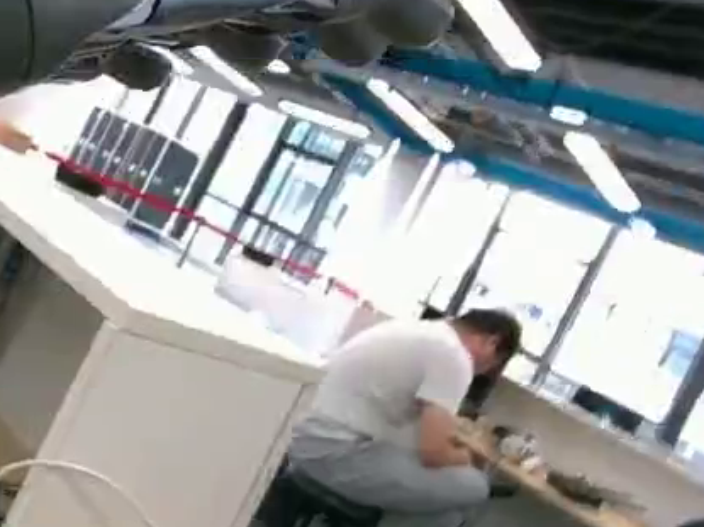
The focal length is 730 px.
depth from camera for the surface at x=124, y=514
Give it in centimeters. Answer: It's about 46.3 centimeters away.
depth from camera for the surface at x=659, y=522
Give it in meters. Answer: Looks like 2.265 meters.
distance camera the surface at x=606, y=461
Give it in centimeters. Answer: The depth is 240.4 centimeters.
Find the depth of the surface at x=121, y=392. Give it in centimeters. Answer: I'd estimate 43.3 centimeters.
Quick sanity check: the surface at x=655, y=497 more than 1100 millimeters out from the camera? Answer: Yes.
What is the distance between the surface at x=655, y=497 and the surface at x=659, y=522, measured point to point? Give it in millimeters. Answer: About 73 millimeters apart.
